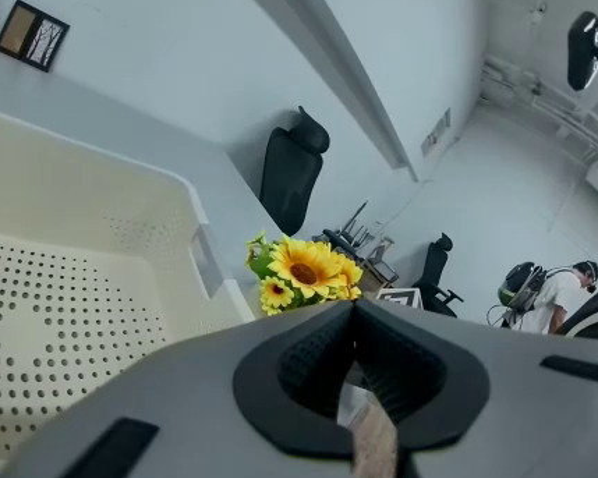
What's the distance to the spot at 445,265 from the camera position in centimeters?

approx. 213 cm

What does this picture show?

It shows a tilted view over a gripper of a pale plastic basket and yellow artificial-looking flowers, with black office chairs and a person in a white shirt in the room behind.

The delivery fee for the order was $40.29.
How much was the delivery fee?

The delivery fee was $40.29.

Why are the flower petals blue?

The petals aren't blue; they're yellow.

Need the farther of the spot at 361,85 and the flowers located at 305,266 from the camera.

the spot at 361,85

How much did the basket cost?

I can't tell what the basket cost from the photo.

